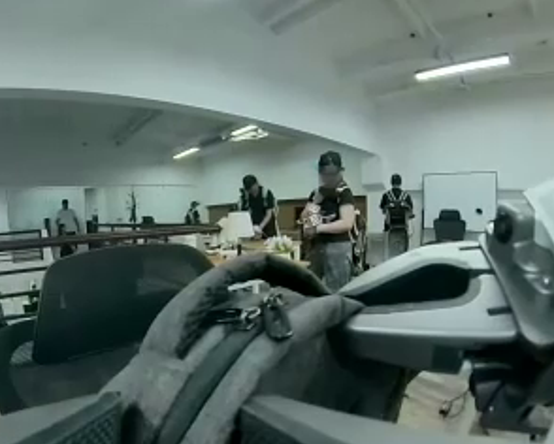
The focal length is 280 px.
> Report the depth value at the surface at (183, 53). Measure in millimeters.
Roughly 2535 millimeters
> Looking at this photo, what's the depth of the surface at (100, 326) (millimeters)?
Roughly 367 millimeters
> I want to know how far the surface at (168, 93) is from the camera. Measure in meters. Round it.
Roughly 2.39 meters
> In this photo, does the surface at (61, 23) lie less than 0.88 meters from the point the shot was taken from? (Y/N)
N
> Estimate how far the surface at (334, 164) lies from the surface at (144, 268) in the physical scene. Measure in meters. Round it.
Roughly 1.99 meters
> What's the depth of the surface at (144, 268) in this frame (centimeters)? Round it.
Roughly 44 centimeters
